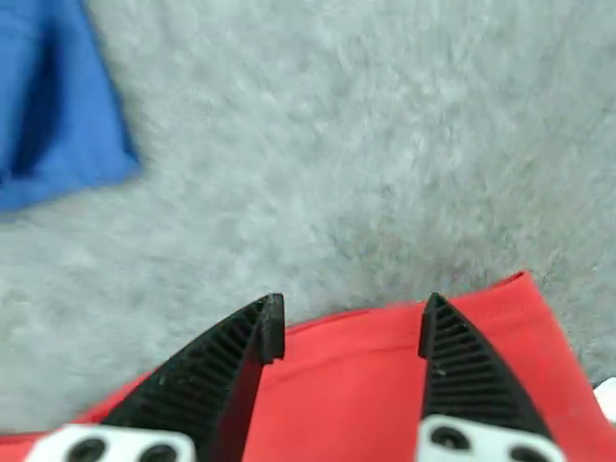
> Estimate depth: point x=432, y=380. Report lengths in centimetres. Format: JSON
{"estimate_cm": 9.1}
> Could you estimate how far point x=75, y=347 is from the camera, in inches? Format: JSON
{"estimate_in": 6.5}
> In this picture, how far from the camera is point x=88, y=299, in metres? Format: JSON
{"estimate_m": 0.163}
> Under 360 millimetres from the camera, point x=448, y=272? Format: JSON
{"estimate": true}
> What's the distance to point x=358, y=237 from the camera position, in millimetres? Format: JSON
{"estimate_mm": 166}
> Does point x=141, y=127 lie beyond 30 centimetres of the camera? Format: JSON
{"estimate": false}
